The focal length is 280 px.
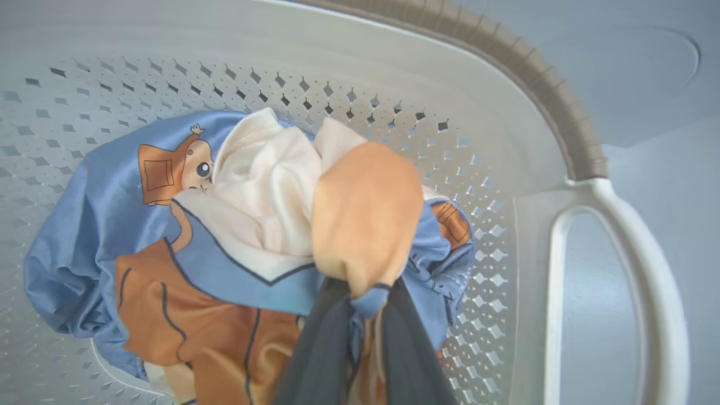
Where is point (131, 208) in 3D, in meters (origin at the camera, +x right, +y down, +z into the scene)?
(-0.095, 0.007, 0.113)

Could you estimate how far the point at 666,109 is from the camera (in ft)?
0.720

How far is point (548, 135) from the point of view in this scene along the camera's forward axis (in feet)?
0.315

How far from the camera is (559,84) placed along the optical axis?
86 millimetres

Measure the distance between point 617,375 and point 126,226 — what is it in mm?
296

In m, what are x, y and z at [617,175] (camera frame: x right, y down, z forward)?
(0.191, -0.012, 0.203)

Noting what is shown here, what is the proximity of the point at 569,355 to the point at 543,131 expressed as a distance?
6.58 inches

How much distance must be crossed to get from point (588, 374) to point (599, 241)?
3.51 inches

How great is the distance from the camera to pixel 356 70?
0.102 m

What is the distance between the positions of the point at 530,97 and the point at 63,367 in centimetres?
27.1

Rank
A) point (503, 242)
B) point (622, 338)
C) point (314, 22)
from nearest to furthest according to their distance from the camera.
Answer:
1. point (314, 22)
2. point (503, 242)
3. point (622, 338)

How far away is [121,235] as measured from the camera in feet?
0.364

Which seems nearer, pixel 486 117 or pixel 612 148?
pixel 486 117

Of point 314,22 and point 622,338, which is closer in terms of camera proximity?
point 314,22

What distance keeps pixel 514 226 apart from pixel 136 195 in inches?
6.33

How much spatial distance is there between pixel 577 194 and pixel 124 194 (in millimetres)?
171

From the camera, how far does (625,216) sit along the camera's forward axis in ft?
0.265

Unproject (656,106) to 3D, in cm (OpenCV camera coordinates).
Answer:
(24.3, -7.1, 21.9)

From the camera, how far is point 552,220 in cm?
10.4

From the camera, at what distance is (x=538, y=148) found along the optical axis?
101 millimetres

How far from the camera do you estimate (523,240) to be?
117 mm

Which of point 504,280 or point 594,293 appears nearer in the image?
point 504,280

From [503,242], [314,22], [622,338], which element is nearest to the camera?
[314,22]
